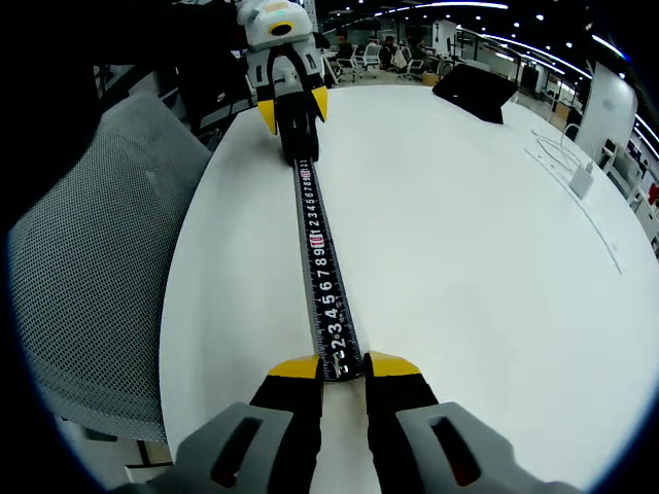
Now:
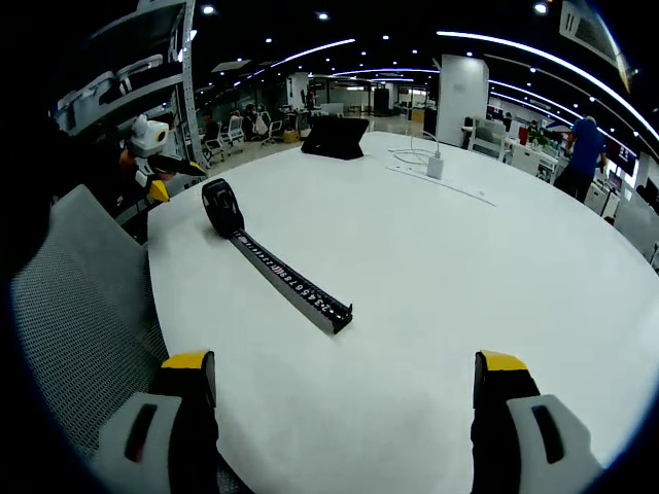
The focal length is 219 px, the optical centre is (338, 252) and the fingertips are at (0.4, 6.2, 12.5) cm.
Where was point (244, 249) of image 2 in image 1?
[297, 189]
